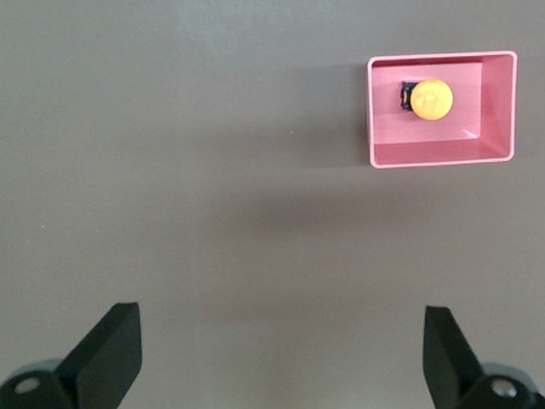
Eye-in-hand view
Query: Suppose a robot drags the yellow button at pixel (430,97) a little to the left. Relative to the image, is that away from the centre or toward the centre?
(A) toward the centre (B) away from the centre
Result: A
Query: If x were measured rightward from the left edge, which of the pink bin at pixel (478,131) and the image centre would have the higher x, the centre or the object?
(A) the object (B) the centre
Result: A
